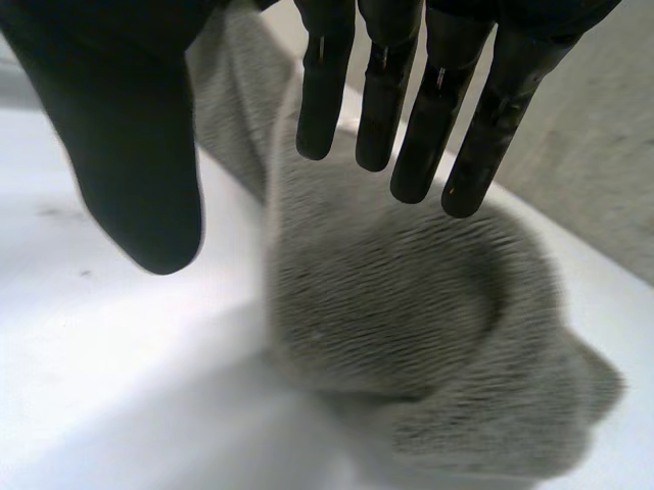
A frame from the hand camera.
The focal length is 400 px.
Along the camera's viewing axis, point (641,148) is 57.8 centimeters out.
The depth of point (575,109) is 62.4 centimeters.
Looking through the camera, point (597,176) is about 61.9 centimeters away.
